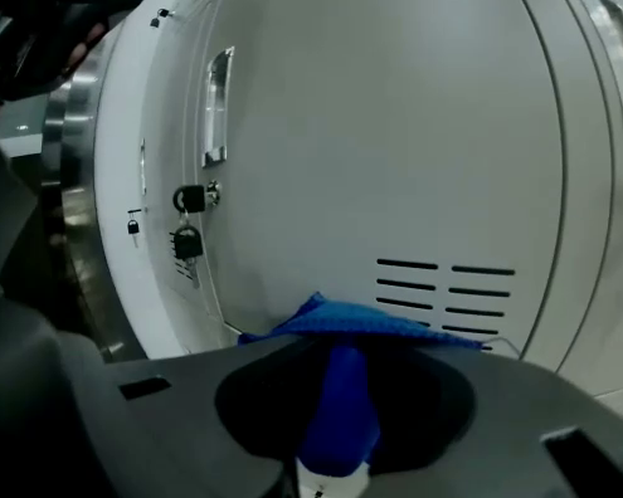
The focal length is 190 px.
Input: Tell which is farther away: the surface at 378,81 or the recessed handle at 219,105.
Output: recessed handle at 219,105
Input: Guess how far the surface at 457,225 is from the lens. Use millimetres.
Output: 69
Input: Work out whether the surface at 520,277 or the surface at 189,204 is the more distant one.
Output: surface at 189,204
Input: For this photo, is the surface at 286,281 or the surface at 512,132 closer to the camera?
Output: surface at 512,132
